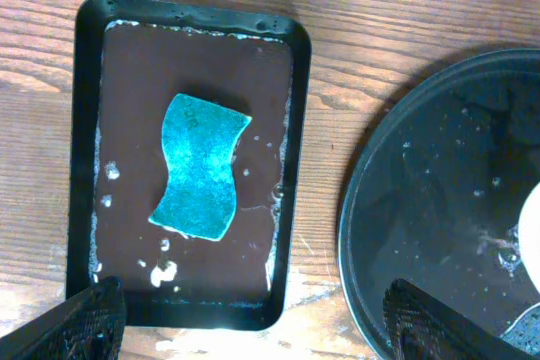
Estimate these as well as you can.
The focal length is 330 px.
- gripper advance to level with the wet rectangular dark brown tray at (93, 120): 20.9 cm
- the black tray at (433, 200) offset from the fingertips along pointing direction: 21.5 cm
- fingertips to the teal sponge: 20.0 cm
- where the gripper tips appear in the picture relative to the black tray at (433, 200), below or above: below
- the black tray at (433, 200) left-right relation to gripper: right
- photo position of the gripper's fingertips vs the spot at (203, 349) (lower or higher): higher
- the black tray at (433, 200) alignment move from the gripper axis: right 18.1 cm, then down 9.1 cm
